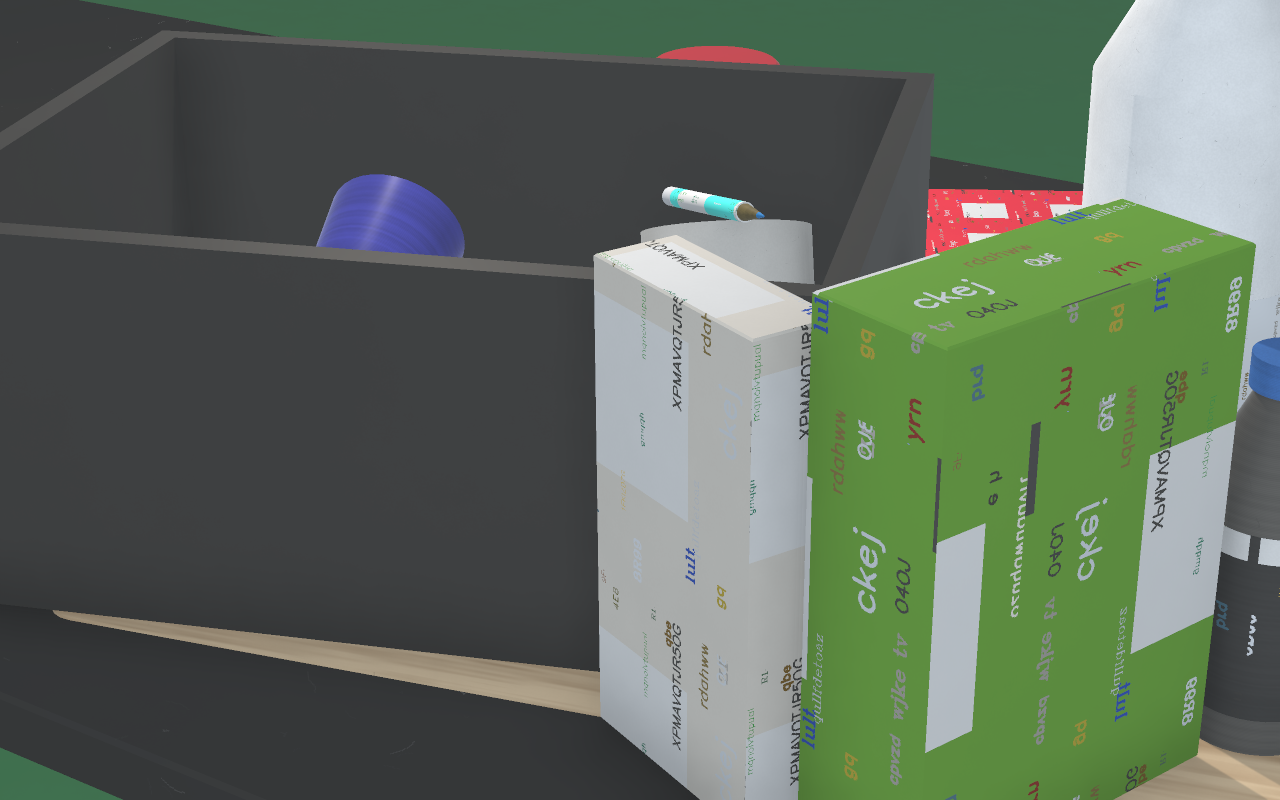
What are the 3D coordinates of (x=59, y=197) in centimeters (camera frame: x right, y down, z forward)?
(-27.0, -9.4, 104.2)

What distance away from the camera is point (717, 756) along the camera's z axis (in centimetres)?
80.5

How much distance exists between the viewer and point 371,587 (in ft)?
3.002

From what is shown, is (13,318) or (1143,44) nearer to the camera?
(1143,44)

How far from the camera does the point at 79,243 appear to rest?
88.0 cm

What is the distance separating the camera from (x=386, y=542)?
0.904 metres

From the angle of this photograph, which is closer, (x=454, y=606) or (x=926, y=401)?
(x=926, y=401)

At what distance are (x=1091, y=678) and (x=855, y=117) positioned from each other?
0.386 meters

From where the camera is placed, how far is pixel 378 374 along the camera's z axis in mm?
874

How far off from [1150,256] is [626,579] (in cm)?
22.5

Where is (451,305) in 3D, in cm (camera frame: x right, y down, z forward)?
(-7.2, -3.6, 85.5)

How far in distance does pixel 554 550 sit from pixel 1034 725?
0.211 m

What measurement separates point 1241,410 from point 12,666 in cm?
49.7

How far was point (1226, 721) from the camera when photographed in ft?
2.783

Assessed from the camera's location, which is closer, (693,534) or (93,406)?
(693,534)

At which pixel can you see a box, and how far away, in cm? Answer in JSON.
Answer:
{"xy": [1019, 510], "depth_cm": 73.0}

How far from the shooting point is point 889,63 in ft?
14.095

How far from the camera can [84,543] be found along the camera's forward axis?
938mm
